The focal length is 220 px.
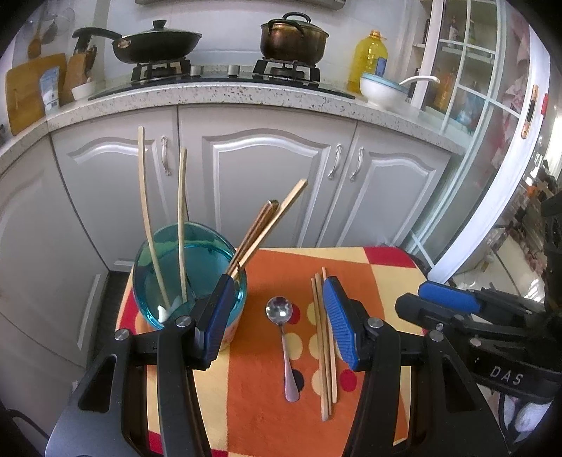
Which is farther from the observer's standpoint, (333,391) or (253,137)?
(253,137)

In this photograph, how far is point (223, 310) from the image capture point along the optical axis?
0.10 m

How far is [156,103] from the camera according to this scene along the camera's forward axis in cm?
35.8

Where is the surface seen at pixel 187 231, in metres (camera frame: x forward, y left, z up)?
(0.234, 0.103, -0.002)

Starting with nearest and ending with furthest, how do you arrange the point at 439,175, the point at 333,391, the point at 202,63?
the point at 333,391, the point at 439,175, the point at 202,63

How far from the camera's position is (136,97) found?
33.3cm

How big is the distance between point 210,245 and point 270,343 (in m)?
0.16

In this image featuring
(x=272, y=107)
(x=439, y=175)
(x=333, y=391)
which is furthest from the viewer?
(x=439, y=175)

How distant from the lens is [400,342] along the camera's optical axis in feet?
0.21

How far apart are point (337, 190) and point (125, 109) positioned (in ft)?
2.04

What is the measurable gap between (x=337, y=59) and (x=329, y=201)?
744 millimetres

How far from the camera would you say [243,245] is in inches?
7.93

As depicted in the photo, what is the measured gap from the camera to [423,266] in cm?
76.2

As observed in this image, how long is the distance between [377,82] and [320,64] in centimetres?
53.4

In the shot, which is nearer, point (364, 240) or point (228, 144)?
point (228, 144)

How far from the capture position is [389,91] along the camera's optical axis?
0.44 metres

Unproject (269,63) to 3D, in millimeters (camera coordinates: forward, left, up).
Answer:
(599, 29, 582)

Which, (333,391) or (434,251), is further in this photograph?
(434,251)

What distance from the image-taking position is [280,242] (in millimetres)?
767

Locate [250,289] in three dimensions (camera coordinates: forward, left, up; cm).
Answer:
(34.1, 4.4, -9.7)

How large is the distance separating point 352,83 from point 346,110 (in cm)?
57.6

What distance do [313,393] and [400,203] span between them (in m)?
0.71

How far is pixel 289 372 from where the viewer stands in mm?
249
